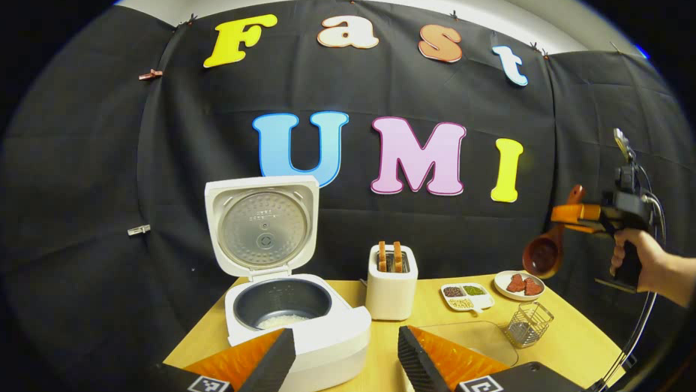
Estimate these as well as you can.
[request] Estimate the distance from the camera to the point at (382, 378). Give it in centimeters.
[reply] 34 centimeters
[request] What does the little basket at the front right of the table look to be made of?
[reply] It looks like metal wire.
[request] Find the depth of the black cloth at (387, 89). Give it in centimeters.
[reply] 78 centimeters
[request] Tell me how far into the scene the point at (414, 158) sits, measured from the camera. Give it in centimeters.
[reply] 80 centimeters
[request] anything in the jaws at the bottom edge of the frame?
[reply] No, they're open and empty
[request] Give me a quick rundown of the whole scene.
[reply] A light wood-look table holds an open white rice cooker, a white toaster with bread in it, a divided dish of small foods, a plate of reddish food and a small basket. Behind it is a black backdrop with colourful letters reading "Fast UMI". A hand on the right holds a second gripper that has a brown ladle, and two orange-and-black gripper fingers show at the bottom.
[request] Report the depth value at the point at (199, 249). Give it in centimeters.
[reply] 78 centimeters
